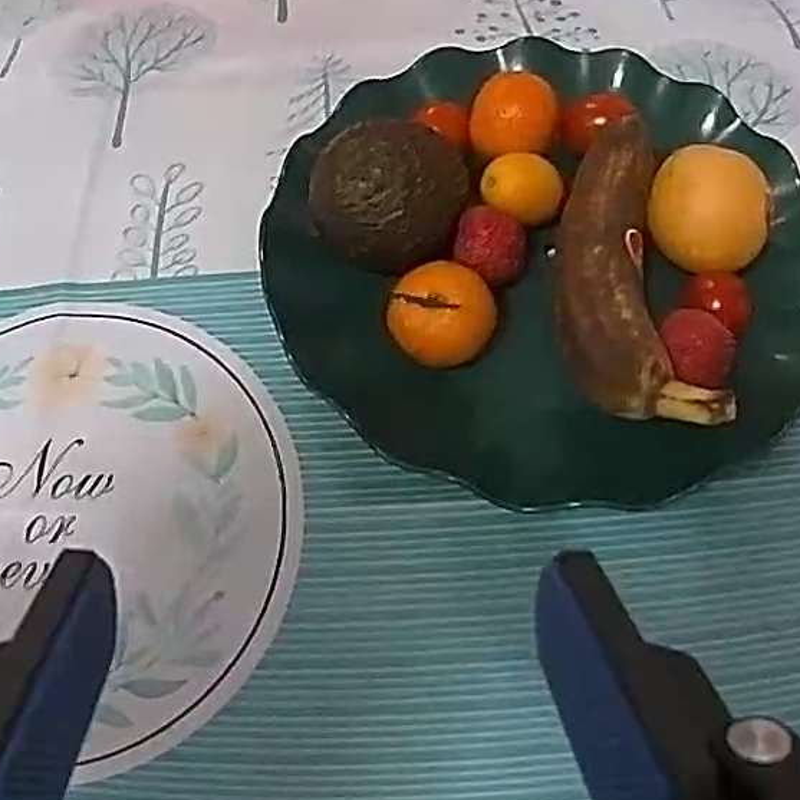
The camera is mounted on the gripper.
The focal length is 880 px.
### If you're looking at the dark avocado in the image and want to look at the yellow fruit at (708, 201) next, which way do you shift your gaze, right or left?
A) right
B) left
A)

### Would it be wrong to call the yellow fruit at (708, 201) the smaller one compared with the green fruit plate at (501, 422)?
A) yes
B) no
B)

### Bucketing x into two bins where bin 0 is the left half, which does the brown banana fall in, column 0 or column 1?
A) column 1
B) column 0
A)

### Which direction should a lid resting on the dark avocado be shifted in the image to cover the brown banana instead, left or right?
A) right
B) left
A)

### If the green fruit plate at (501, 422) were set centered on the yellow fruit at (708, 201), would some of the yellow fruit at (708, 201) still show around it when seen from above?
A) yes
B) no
B)

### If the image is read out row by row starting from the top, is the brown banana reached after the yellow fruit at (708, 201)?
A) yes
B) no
A)

